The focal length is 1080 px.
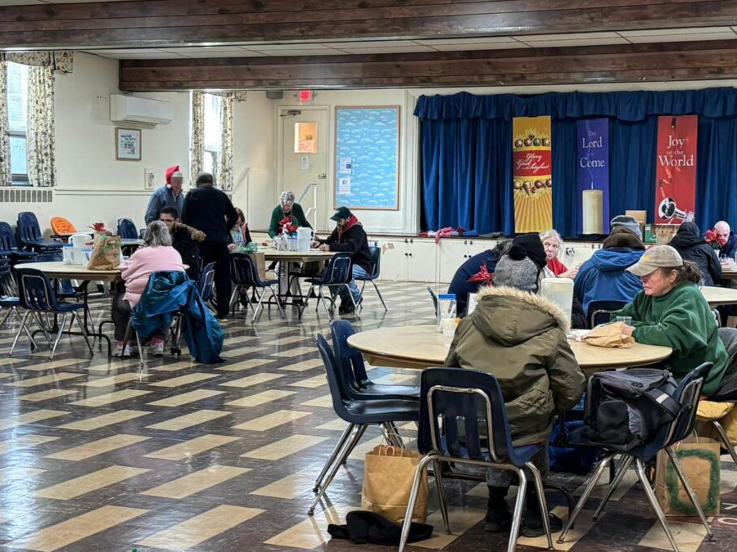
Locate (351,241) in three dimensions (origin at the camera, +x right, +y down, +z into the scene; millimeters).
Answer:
(-179, -367, 11540)

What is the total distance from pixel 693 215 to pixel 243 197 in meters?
6.74

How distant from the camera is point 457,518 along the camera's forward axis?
4369mm

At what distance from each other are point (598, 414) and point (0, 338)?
6.68 m

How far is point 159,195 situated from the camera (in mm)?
11105

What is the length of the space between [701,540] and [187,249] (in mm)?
6753

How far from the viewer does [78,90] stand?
13.4 metres

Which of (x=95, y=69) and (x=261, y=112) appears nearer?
(x=95, y=69)

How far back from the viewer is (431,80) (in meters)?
12.9

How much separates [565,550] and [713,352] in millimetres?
1179

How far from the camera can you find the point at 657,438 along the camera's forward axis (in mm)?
4029

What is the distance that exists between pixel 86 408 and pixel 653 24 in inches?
201

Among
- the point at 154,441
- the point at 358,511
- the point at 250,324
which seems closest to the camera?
the point at 358,511

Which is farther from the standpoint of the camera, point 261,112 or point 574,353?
point 261,112

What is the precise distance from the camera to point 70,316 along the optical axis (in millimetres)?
10954

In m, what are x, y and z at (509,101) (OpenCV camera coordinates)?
(2.07, -2.55, 15.79)

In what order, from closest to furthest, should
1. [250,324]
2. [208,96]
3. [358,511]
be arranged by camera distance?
1. [358,511]
2. [250,324]
3. [208,96]

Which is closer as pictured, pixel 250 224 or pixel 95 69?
pixel 95 69

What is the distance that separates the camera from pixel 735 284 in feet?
36.3

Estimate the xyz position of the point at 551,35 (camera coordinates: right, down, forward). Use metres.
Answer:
(1.94, -2.55, 11.41)

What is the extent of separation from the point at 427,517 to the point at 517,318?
3.35ft

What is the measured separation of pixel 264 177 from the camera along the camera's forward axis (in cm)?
1738

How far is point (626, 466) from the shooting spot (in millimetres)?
4151
